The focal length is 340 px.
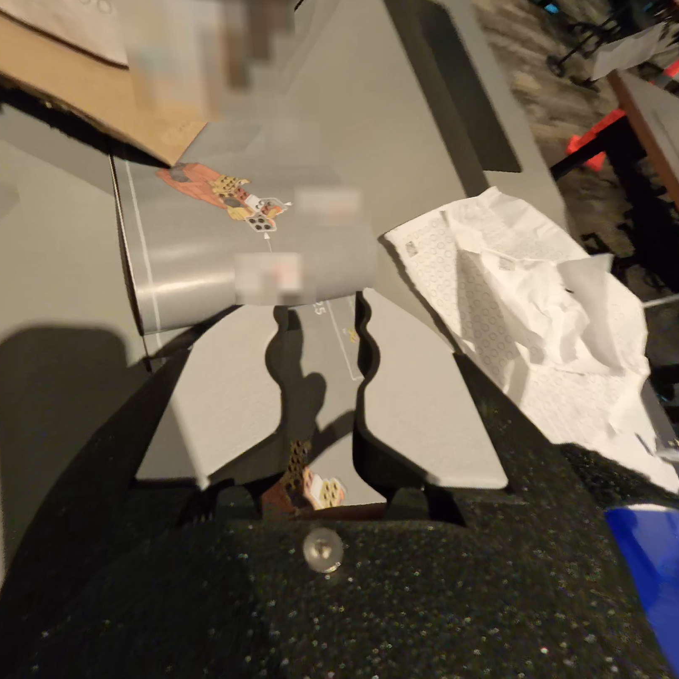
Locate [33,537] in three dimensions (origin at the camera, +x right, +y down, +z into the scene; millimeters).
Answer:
(-49, 32, 54)

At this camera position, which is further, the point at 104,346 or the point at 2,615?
the point at 104,346

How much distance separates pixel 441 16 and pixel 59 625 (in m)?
0.61

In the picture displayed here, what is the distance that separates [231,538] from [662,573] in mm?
293

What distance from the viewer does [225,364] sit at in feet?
0.29

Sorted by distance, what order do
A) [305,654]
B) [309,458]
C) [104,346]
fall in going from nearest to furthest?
[305,654], [104,346], [309,458]

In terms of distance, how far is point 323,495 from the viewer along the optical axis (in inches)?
7.23

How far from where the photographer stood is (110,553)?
53 millimetres

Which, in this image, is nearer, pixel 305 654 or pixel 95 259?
pixel 305 654

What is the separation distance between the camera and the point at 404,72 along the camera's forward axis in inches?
13.19

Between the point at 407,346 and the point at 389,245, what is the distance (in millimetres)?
180

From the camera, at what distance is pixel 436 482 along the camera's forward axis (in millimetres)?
66

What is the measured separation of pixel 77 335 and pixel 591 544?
18.6 cm

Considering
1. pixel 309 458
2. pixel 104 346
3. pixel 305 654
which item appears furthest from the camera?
pixel 309 458

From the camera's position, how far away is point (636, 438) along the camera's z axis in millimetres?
352

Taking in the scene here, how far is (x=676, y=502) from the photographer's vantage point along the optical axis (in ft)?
0.34

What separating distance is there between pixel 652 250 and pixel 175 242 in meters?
2.22

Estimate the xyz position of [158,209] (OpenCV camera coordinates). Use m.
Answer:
(-0.087, -0.062, 0.152)

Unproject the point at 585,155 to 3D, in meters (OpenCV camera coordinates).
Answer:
(1.104, -0.845, 1.539)

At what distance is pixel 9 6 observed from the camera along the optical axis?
151 millimetres

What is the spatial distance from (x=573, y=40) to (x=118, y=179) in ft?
17.64

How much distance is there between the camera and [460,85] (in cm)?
38.7
